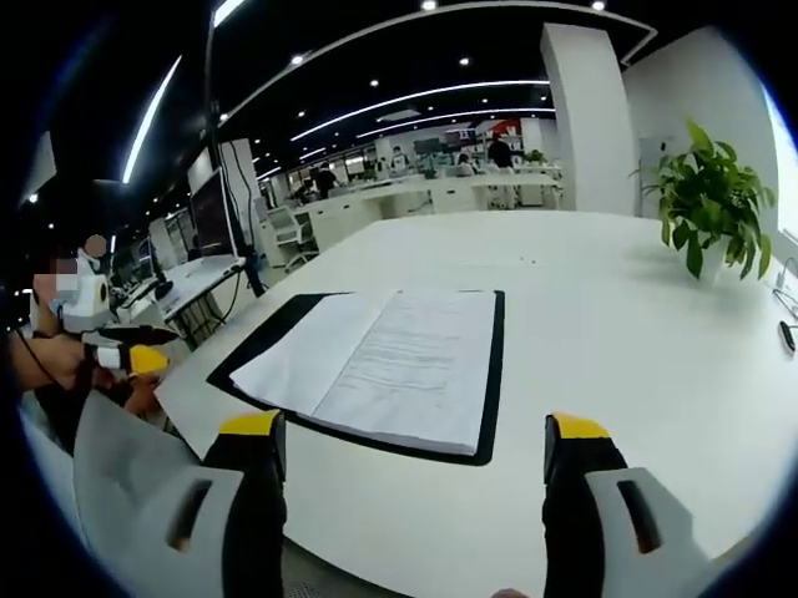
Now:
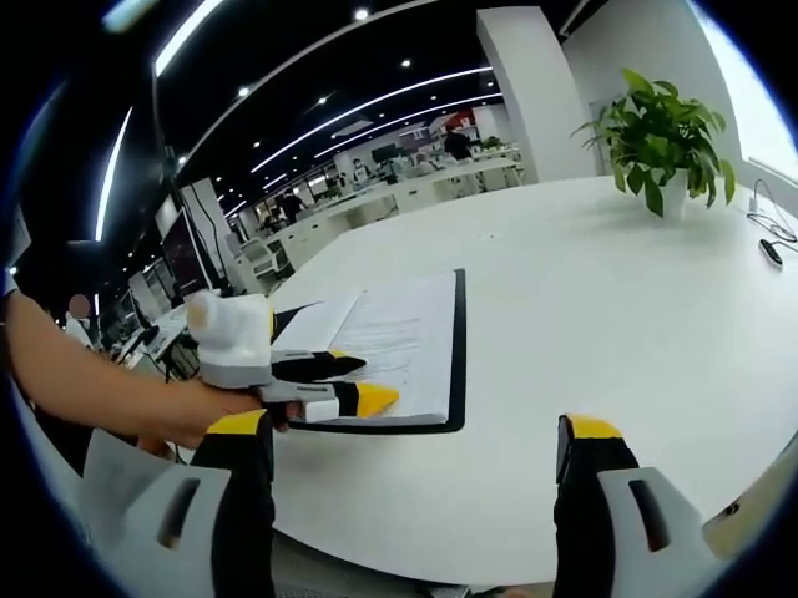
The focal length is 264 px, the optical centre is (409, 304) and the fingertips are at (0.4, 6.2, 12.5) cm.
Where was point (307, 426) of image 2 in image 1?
[324, 430]
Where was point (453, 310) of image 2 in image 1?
[490, 336]
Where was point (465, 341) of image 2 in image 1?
[500, 372]
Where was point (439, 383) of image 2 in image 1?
[472, 413]
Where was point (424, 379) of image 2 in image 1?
[457, 406]
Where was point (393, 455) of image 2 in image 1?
[416, 477]
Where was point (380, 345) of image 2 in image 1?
[413, 358]
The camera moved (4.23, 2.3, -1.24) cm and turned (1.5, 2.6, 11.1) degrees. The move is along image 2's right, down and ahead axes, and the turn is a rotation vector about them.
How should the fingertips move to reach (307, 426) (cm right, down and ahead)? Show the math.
Same point in image 1: (324, 430)
Lens distortion: too large to triangulate
Depth by eye ≈ 26.7 cm
Right of the camera ≈ -11.9 cm
Down from the camera ≈ 14.3 cm
From the fingertips = (right, down, depth) - fingertips = (-11.9, 14.3, 26.7) - (0.4, 6.2, 12.5) = (-12.3, 8.1, 14.2) cm
Between the fingers? no
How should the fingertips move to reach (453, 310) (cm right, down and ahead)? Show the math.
Same point in image 1: (490, 336)
Lens distortion: too large to triangulate
Depth by eye ≈ 35.9 cm
Right of the camera = (x - centre x) × depth / focal length = (453 - 409) × 35.9 / 264 = 6.0 cm
Down from the camera = (y - centre y) × depth / focal length = (310 - 304) × 35.9 / 264 = 0.8 cm
From the fingertips = (right, down, depth) - fingertips = (6.0, 0.8, 35.9) - (0.4, 6.2, 12.5) = (5.6, -5.4, 23.4) cm
Between the fingers? no
